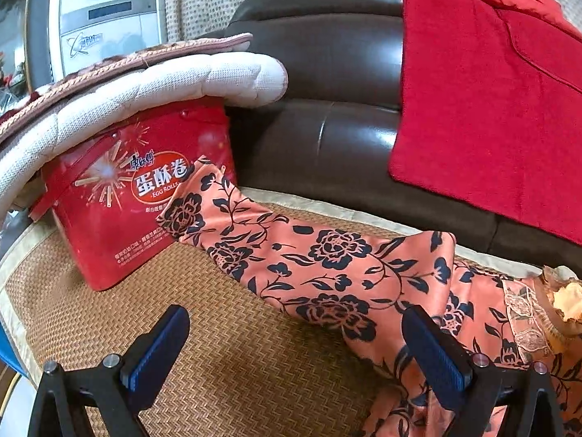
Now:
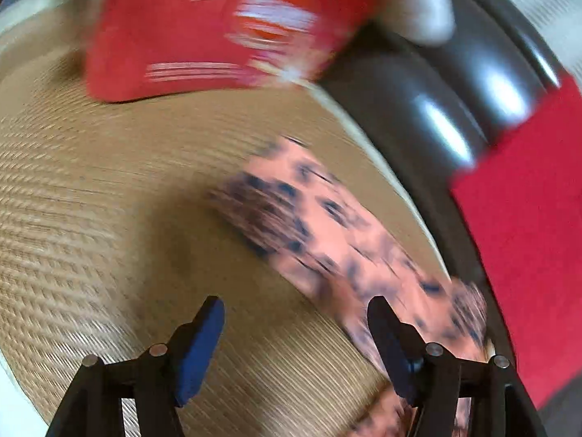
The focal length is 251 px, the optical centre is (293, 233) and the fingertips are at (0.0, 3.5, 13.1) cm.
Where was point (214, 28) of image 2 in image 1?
[133, 213]
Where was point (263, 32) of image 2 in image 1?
[163, 193]
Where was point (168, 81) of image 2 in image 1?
[132, 259]
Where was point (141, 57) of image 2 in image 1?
[107, 254]
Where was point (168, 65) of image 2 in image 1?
[124, 250]
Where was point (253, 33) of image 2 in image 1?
[158, 198]
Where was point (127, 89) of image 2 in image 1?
[112, 276]
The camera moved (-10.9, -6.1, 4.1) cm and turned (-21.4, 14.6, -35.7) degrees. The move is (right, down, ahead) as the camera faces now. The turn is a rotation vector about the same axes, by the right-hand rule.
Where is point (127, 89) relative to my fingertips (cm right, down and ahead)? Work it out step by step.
Match in image 1: (112, 276)
Lens distortion: too large to triangulate
Depth ~ 16.7 cm
Right of the camera ~ -15.5 cm
Down from the camera ~ -13.4 cm
Offset = (right, down, depth) - fingertips = (-15.5, -13.4, 16.7) - (0.0, 3.5, 13.1) = (-15.5, -16.9, 3.6) cm
Between the fingers? no
